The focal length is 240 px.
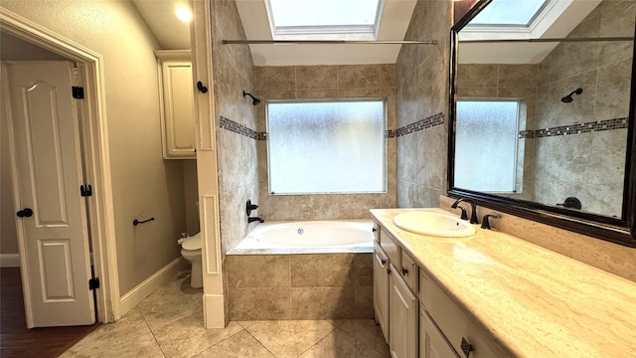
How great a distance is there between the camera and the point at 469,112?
5.35 ft

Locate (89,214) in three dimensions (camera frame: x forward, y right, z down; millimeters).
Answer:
(1980, -1846, 285)

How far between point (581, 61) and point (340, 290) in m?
1.95

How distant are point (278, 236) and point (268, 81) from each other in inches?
73.4

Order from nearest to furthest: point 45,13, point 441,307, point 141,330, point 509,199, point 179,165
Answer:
point 441,307, point 509,199, point 45,13, point 141,330, point 179,165

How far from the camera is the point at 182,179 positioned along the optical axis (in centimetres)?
321

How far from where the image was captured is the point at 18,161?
1859mm

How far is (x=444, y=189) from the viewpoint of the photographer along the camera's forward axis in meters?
1.85

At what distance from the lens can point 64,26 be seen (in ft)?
5.58

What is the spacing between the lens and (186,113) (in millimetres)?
2789

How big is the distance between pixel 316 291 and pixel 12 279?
3539 millimetres

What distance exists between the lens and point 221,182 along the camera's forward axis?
1931 mm

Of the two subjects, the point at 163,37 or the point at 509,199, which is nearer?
the point at 509,199

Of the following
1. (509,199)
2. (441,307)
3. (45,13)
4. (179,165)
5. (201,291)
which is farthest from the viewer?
(179,165)

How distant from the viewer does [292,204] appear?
122 inches

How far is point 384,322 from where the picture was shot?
1642 millimetres

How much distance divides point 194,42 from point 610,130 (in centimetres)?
231

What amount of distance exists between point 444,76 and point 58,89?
2915 mm

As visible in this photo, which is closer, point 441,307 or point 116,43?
point 441,307

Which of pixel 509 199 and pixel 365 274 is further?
pixel 365 274

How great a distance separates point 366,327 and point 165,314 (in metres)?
1.74

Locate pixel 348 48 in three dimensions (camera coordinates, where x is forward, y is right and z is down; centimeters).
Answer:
(275, 34, -147)

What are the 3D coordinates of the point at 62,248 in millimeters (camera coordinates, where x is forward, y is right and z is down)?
(1953, -2042, 551)
